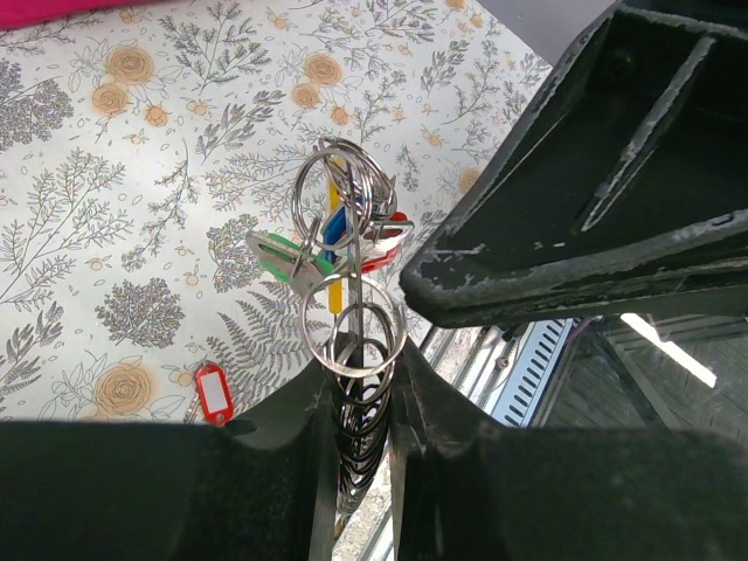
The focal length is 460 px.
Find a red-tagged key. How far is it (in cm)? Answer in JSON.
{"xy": [212, 382], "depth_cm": 35.9}
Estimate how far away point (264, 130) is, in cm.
43.5
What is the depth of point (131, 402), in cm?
34.1
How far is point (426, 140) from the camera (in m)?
0.495
